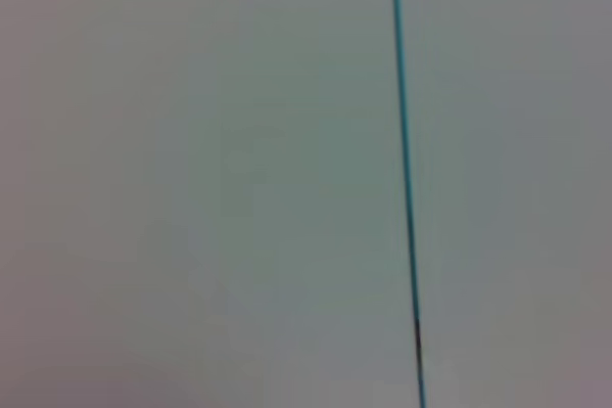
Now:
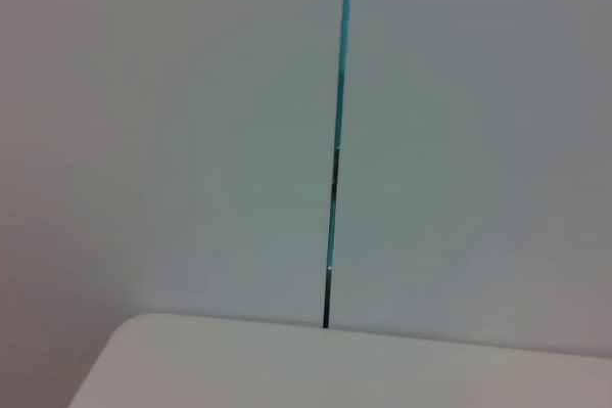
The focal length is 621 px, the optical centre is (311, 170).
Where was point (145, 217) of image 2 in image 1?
[247, 387]
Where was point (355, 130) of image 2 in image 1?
[435, 290]
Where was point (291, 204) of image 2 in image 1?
[383, 367]
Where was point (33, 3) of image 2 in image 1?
[144, 206]
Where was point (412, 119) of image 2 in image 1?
[490, 276]
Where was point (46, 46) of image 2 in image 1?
[156, 240]
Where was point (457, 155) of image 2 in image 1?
[542, 308]
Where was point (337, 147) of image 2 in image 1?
[420, 308]
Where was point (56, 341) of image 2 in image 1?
out of view
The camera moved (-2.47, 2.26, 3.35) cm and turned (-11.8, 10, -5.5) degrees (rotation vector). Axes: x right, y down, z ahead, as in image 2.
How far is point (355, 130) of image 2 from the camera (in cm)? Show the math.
Match in image 1: (435, 290)
Lens distortion: small
Corrected for the turn = (435, 290) rotated by (11.8, -10, 5.5) degrees = (318, 165)
Parallax in x = 318 - 355 = -37 px
Pixels from centre = 318 - 311 = 7 px
Depth = (focal length · move right - pixels from centre · move ahead) / parallax = (621 · (-2.47) - 7 · 3.35) / (-37) = (-1533.87 - 23.45) / (-37) = -1557.32 / (-37) = 42.1 cm
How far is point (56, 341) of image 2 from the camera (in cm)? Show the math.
Match in image 1: out of view, so can't triangulate
Depth by eye ≈ 50.0 cm
